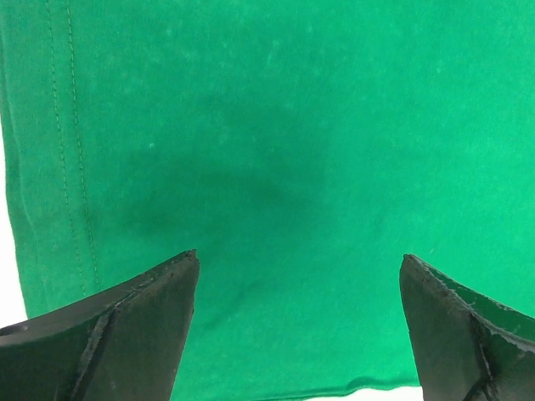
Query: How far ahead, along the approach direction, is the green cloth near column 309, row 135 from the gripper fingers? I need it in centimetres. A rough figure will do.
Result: It's 6 centimetres.
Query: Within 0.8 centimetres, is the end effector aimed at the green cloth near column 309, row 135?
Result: no
